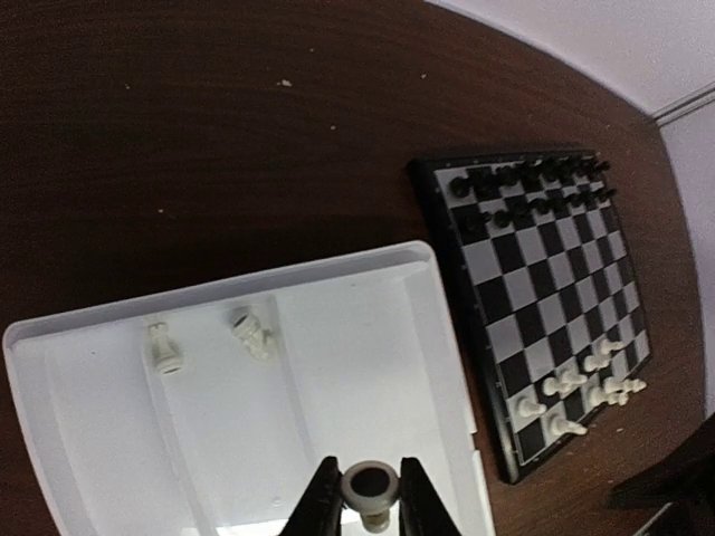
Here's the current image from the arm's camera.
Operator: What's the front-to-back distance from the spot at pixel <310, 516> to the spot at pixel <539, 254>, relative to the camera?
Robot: 0.253m
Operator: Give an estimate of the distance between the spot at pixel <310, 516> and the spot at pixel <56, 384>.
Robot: 0.212m
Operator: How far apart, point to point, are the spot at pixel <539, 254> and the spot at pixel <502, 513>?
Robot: 0.238m
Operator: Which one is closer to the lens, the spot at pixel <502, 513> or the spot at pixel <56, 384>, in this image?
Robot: the spot at pixel <56, 384>
